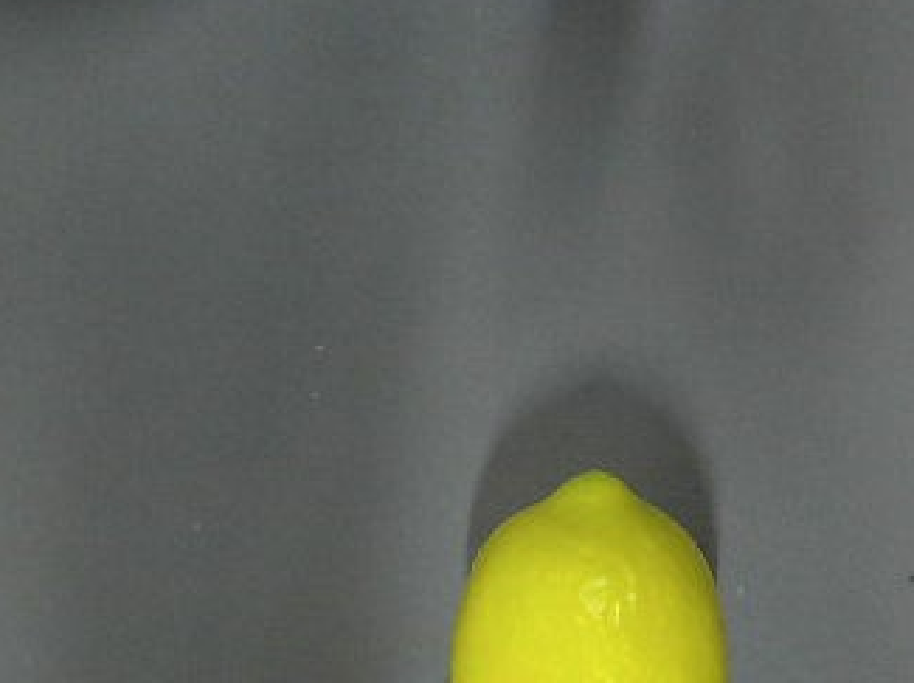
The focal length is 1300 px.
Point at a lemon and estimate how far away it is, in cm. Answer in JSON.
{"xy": [589, 628], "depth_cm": 27.8}
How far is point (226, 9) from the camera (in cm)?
33.3
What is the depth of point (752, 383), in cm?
34.2
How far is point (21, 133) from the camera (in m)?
0.330
